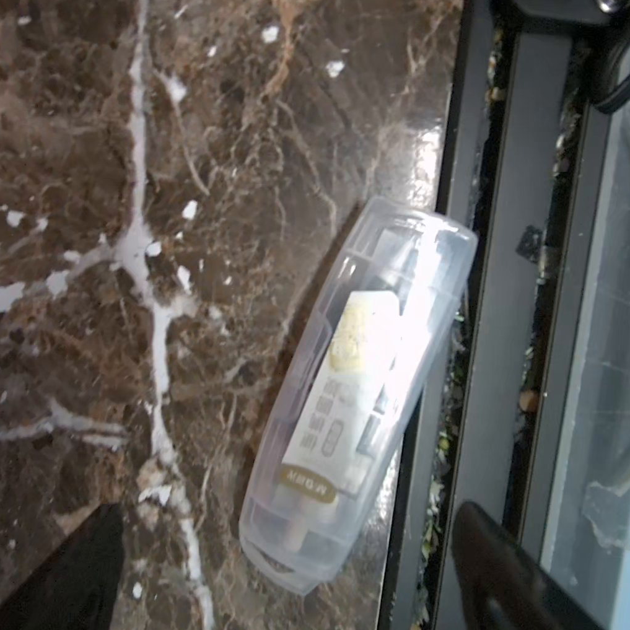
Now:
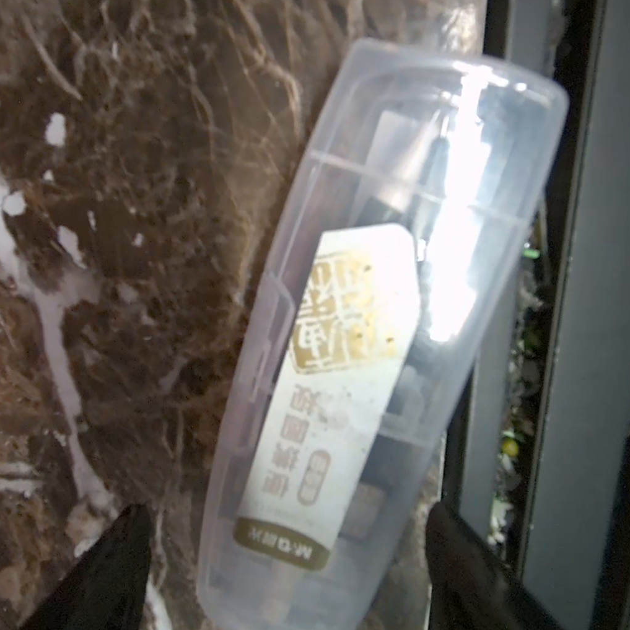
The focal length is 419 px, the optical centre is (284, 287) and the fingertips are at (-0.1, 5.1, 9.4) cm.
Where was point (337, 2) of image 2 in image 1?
[361, 167]
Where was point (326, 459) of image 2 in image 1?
[341, 426]
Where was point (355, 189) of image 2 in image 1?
[366, 269]
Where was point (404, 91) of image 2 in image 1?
[396, 222]
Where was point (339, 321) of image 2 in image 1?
[355, 342]
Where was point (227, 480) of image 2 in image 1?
[277, 438]
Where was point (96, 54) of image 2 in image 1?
[223, 172]
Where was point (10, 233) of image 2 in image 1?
[146, 266]
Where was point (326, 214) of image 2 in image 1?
[351, 280]
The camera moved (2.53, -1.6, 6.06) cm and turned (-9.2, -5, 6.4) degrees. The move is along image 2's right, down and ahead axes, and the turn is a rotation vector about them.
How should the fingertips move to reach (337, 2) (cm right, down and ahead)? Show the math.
In image 1: (361, 167)
Lens distortion: small
Without the rotation = (361, 167) rotated by (9.2, 5, -6.4) degrees = (387, 76)
Parallax in y = 76 - 2 = 74 px
Pixels from centre = 76 - 287 = -211 px
Depth = (focal length · move down - pixels from centre · move ahead) / parallax = (419 · (-1.6) - (-211) · 6.06) / 74 = (-670.4 - (-1278.66)) / 74 = 608.26 / 74 = 8.2 cm
Right of the camera ≈ 1.1 cm
Down from the camera ≈ -5.3 cm
From the fingertips = (right, down, depth) - fingertips = (1.1, -5.3, 8.2) - (-0.1, 5.1, 9.4) = (1.2, -10.4, -1.2) cm
Between the fingers? no
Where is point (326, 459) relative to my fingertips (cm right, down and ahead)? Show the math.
In image 1: (341, 426)
Lens distortion: small
Without the rotation = (341, 426) rotated by (9.2, 5, -6.4) degrees = (387, 347)
Parallax in y = 347 - 459 = -112 px
Pixels from centre = 347 - 287 = 60 px
Depth = (focal length · move down - pixels from centre · move ahead) / parallax = (419 · (-1.6) - 60 · 6.06) / (-112) = (-670.4 - 363.6) / (-112) = -1034 / (-112) = 9.2 cm
Right of the camera ≈ 0.9 cm
Down from the camera ≈ 3.6 cm
From the fingertips = (right, down, depth) - fingertips = (0.9, 3.6, 9.2) - (-0.1, 5.1, 9.4) = (1.0, -1.5, -0.2) cm
Between the fingers? maybe
